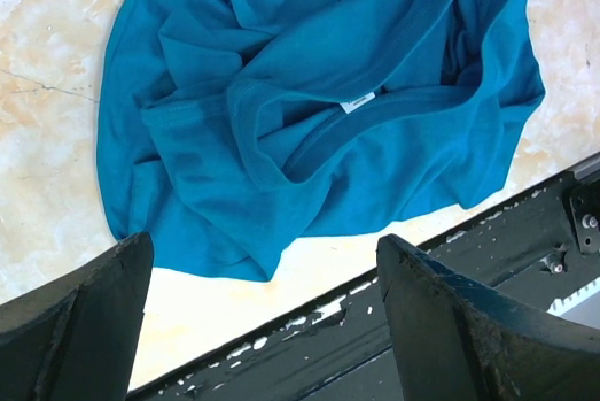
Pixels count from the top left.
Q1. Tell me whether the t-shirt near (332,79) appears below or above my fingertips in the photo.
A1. Above.

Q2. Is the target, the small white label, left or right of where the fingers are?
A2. Right.

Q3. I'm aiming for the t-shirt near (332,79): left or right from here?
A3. Right.

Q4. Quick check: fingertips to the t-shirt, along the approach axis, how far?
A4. 6 inches.

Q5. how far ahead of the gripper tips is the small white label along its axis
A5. 6 inches.

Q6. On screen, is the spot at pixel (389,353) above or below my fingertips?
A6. Below.

